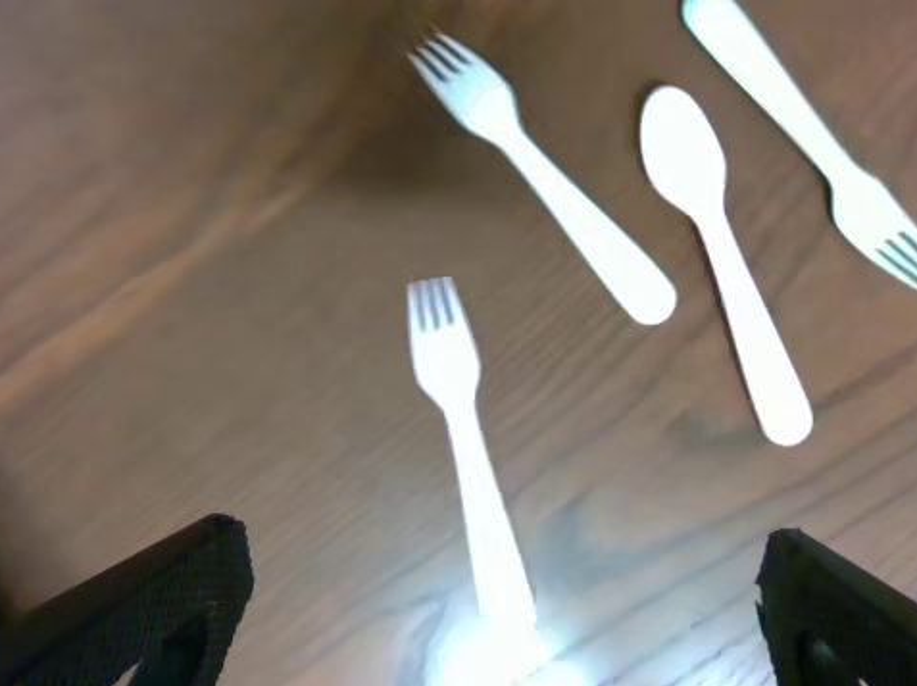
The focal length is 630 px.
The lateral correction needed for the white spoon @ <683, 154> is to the right.
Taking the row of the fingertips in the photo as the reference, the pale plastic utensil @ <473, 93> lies above it.
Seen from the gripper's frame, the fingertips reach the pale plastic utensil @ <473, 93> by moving 0.013 m left, 0.057 m up and 0.224 m forward.
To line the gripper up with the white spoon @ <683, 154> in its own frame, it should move 0.078 m right and 0.033 m up.
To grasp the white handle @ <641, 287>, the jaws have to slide right.
